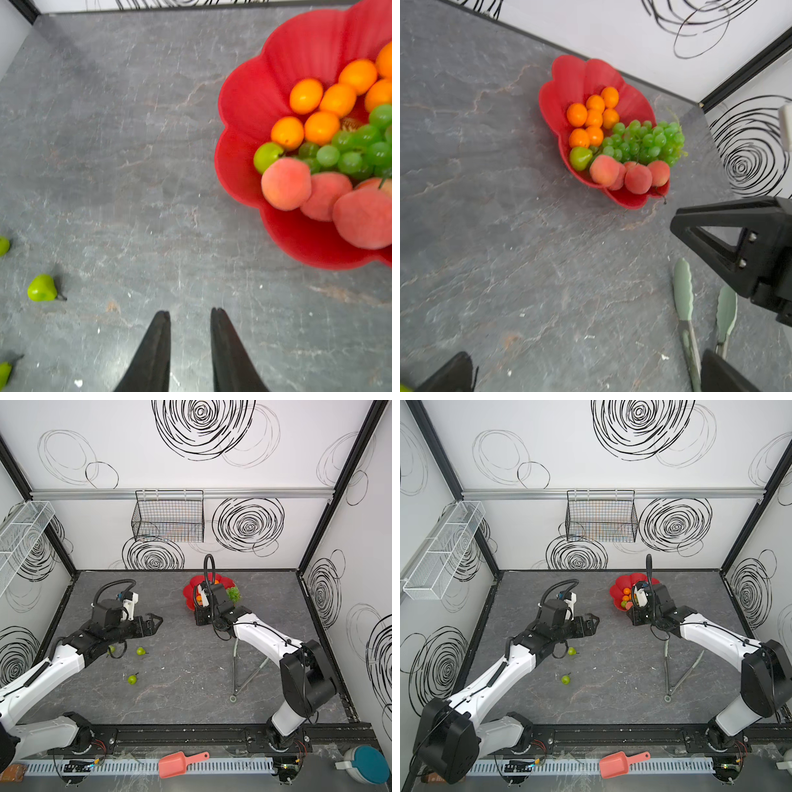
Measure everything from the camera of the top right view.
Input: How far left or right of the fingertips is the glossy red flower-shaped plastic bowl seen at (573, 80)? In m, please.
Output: 0.018 meters to the left.
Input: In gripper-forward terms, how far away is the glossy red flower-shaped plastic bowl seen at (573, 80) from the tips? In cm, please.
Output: 38.4 centimeters.
